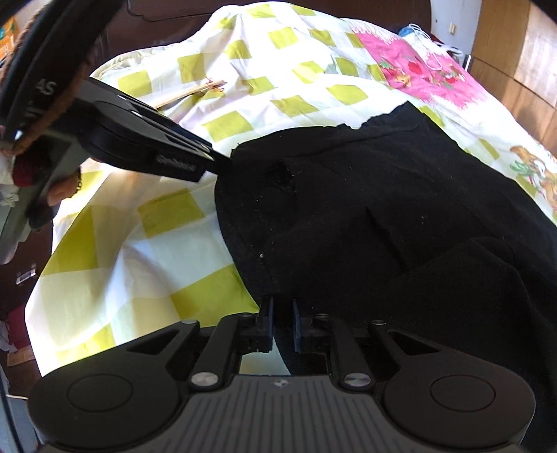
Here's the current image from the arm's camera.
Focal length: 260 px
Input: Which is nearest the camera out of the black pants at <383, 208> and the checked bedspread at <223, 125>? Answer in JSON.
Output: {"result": "black pants"}
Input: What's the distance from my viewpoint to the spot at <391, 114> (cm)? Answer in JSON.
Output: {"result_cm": 34.3}
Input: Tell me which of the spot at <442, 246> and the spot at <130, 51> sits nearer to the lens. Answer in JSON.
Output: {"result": "spot at <442, 246>"}
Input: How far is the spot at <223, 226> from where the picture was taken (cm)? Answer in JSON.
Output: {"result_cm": 19.7}
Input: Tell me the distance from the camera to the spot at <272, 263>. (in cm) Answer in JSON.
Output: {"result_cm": 17.1}
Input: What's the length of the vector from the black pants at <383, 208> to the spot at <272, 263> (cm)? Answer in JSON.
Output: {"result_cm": 10.6}
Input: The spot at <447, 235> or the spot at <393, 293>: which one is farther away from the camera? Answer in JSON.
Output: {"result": "spot at <447, 235>"}
